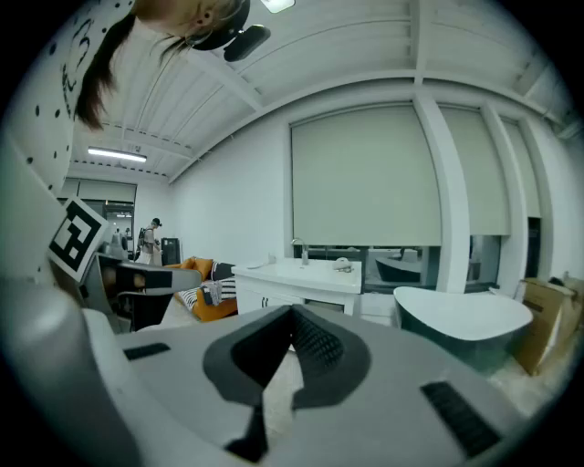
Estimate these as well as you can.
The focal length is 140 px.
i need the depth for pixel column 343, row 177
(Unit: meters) 1.33 m.
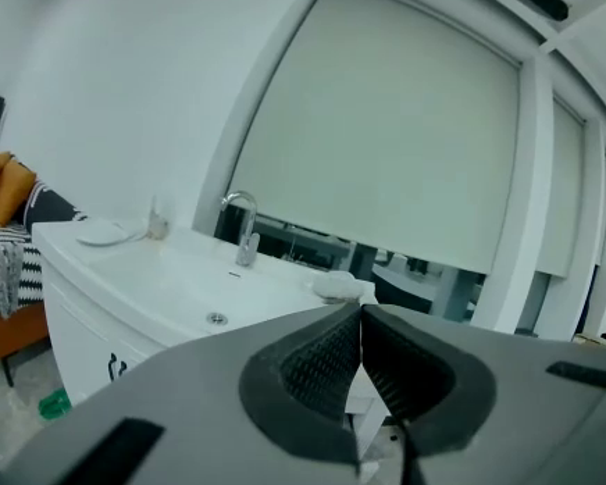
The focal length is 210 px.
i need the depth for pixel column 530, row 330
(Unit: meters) 1.23 m.
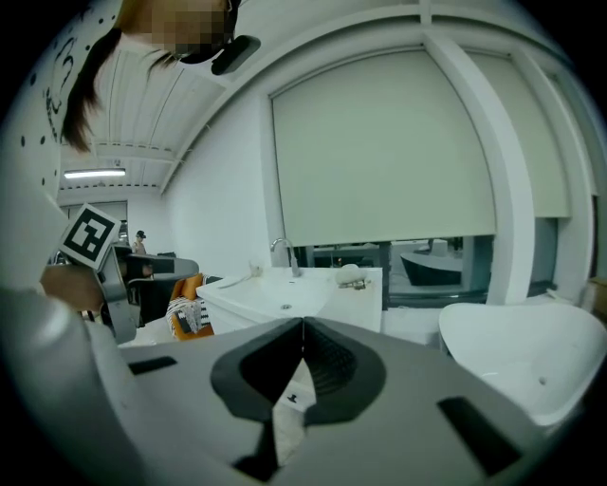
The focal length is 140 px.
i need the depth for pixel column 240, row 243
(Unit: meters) 1.24 m.
